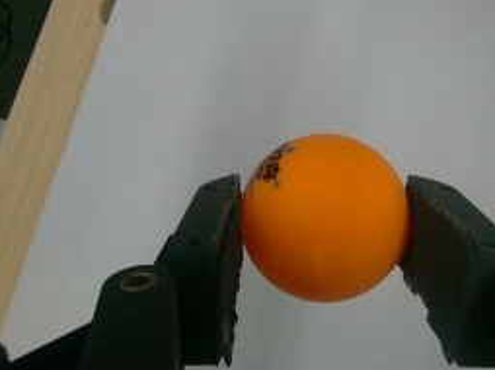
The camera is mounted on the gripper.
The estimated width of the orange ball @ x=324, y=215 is 3.4 centimeters.
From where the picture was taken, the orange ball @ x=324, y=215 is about 7.8 centimeters away.
